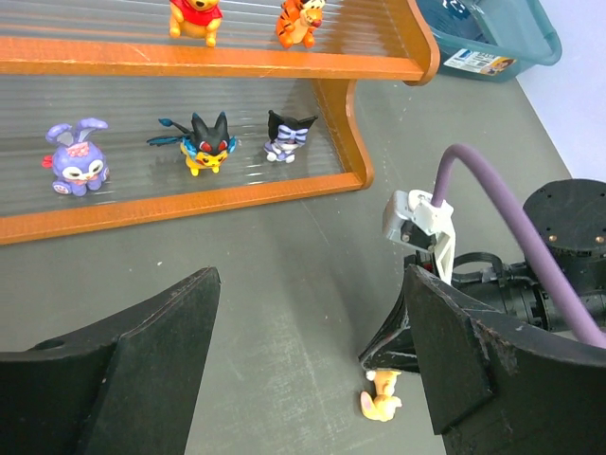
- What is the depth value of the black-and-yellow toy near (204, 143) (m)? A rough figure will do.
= 0.31
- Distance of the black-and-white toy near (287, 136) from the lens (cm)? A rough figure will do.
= 36
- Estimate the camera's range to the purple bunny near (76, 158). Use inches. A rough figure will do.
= 11
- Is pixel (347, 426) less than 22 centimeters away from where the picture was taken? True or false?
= False
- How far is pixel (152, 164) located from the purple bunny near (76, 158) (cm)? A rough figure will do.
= 9
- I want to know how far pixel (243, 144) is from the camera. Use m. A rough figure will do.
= 0.41
